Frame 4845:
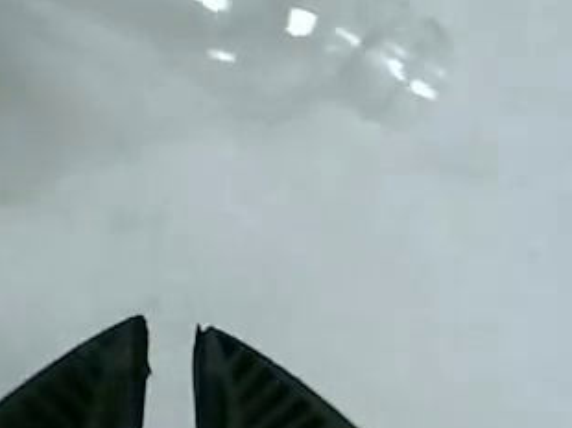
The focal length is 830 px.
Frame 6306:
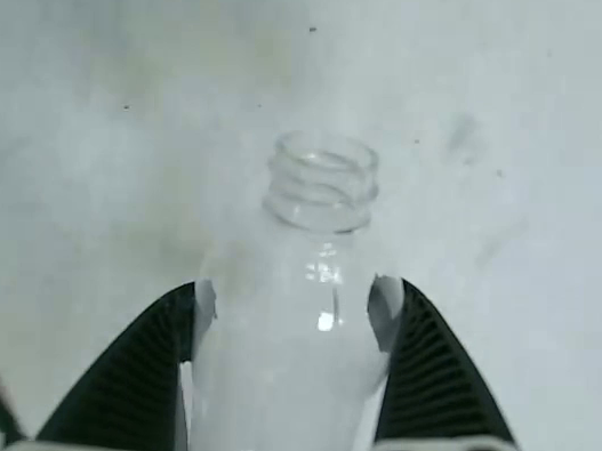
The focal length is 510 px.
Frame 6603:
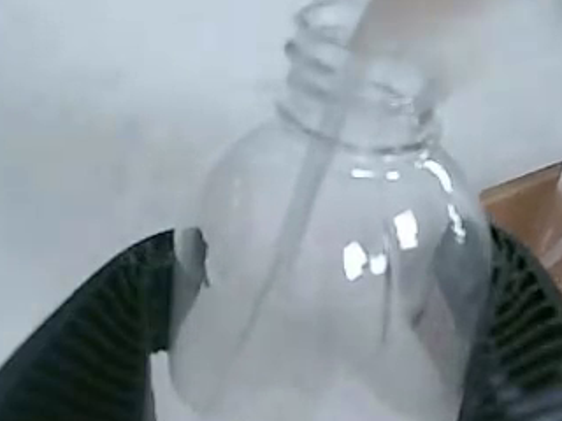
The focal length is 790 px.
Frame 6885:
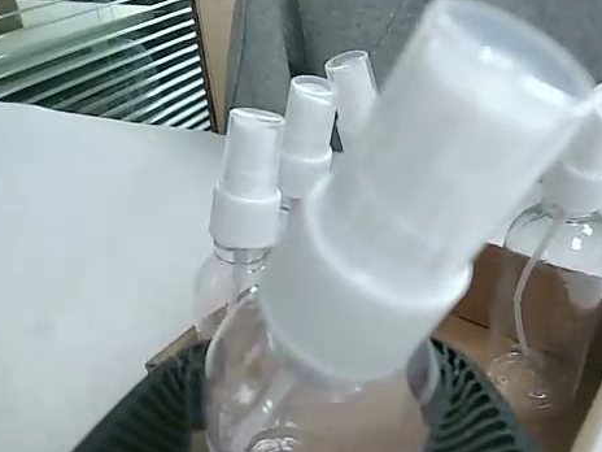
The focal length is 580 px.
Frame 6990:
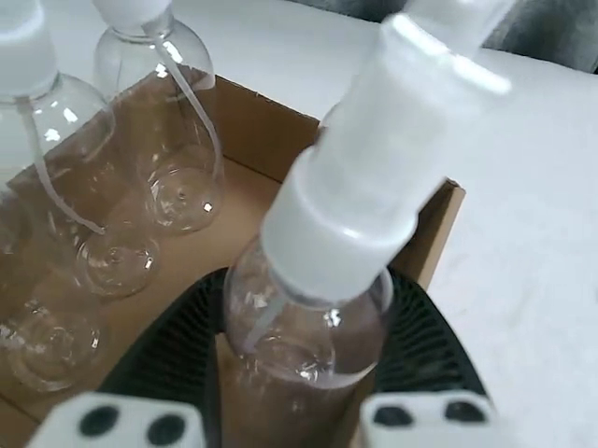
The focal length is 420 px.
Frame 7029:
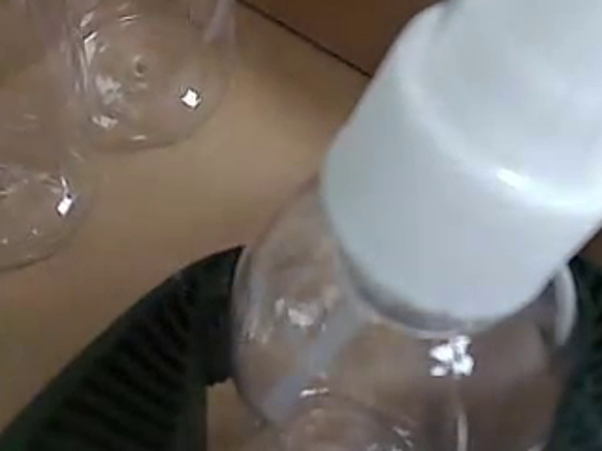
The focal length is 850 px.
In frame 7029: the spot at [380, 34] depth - 22 cm.
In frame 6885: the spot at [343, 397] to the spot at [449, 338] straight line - 22 cm.
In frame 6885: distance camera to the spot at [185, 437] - 10 cm.
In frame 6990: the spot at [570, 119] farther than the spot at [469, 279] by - 9 cm.
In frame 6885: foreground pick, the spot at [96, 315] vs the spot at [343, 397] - The spot at [343, 397].
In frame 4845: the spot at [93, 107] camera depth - 17 cm.
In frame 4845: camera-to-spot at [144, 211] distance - 18 cm.
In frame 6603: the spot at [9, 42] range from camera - 32 cm.
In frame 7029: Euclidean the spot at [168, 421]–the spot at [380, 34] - 14 cm.
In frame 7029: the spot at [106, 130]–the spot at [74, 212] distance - 2 cm.
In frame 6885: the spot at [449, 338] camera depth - 31 cm.
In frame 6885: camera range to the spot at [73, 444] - 27 cm.
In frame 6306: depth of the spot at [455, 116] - 17 cm.
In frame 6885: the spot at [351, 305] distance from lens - 9 cm.
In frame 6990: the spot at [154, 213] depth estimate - 21 cm.
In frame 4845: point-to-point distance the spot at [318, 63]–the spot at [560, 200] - 7 cm.
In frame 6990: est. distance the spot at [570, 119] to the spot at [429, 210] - 19 cm.
